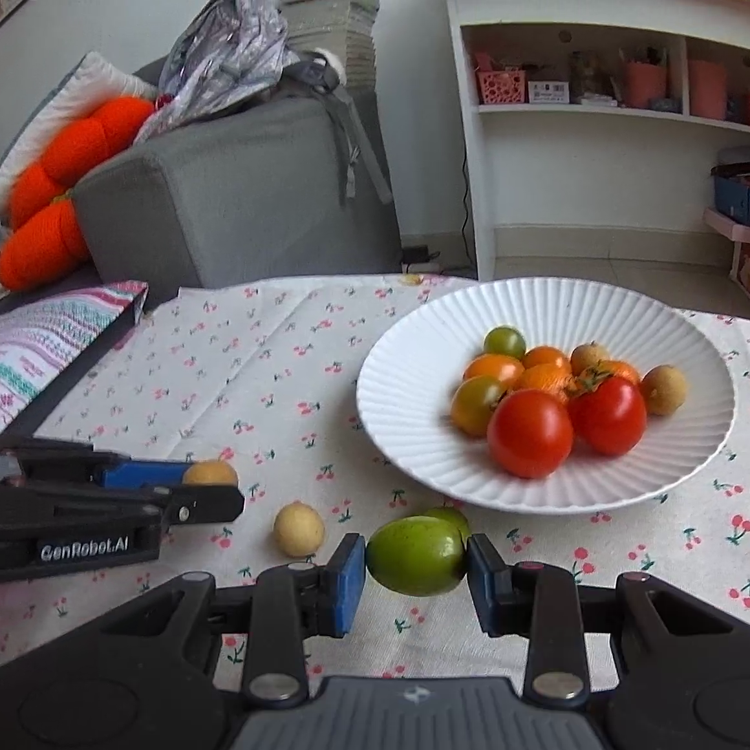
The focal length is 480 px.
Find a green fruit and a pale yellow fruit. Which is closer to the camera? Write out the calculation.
Green fruit: pixel (416, 555), depth ≈ 13.3 cm
Pale yellow fruit: pixel (298, 529), depth ≈ 21.9 cm
Comparison: 13.3 < 21.9
Answer: green fruit
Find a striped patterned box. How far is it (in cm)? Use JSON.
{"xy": [25, 358], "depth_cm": 37.1}
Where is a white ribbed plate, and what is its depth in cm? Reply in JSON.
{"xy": [419, 390], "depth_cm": 27.8}
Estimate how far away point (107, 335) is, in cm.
45.3
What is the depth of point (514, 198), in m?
1.171
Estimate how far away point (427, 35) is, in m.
0.873
